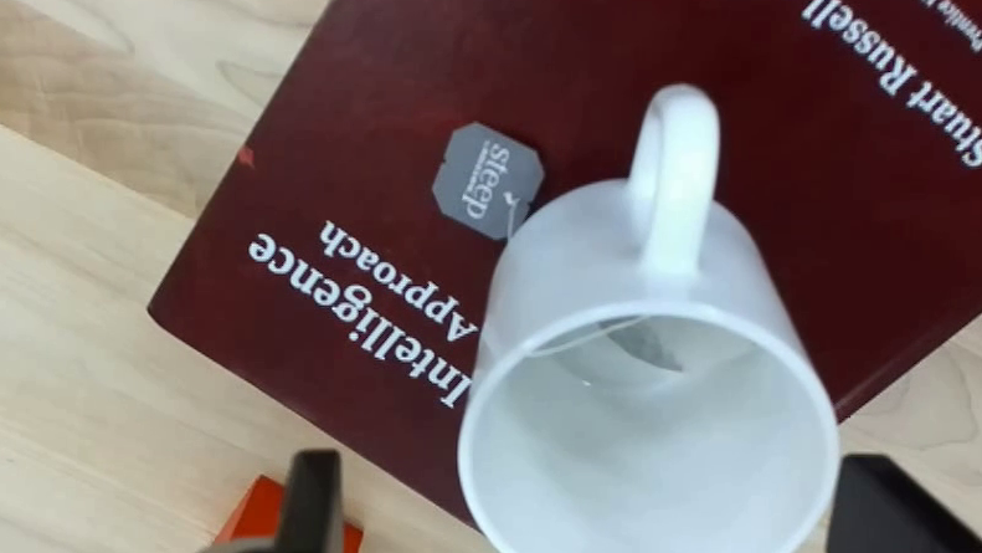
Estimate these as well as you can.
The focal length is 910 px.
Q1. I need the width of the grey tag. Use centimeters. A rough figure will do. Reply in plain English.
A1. 3 cm, roughly.

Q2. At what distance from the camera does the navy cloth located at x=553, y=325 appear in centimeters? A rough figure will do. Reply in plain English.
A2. I don't see any navy cloth in this image.

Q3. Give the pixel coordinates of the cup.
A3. x=651, y=465

